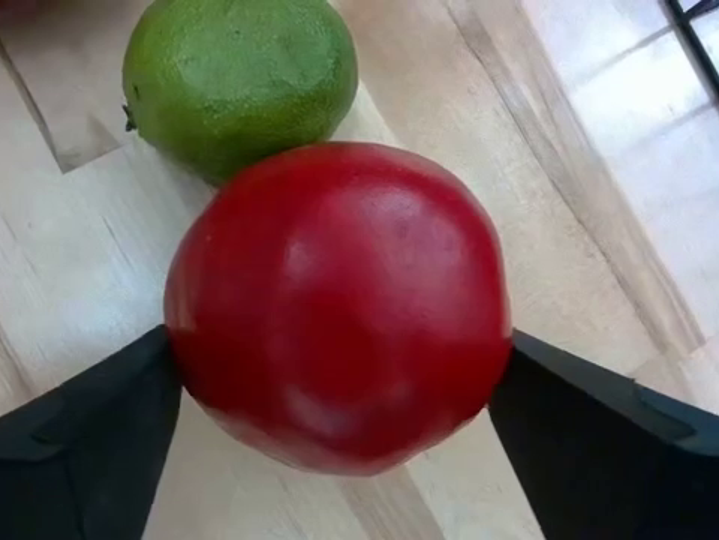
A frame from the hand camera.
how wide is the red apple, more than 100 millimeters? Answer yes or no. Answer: no
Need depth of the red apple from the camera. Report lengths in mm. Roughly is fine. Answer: 77
